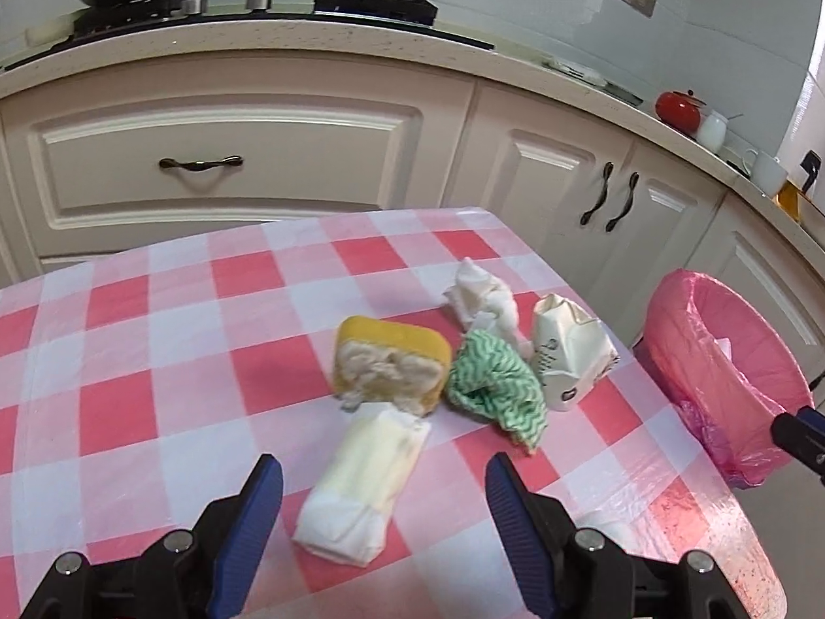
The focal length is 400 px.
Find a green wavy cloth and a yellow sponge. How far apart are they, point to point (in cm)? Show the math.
Green wavy cloth: pixel (493, 384), depth ≈ 24.4 cm
Yellow sponge: pixel (384, 361), depth ≈ 21.8 cm
Gap in the image plane ≈ 6.9 cm
Depth gap = 24.4 − 21.8 = 2.6 cm
Straight-line distance = √(gap in the image plane² + depth gap²) = √(6.9² + 2.6²) = 7.4 cm
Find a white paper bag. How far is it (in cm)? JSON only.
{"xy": [576, 352], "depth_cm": 25.7}
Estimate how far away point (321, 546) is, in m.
0.172
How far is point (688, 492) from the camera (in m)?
0.249
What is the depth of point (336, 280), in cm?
33.5
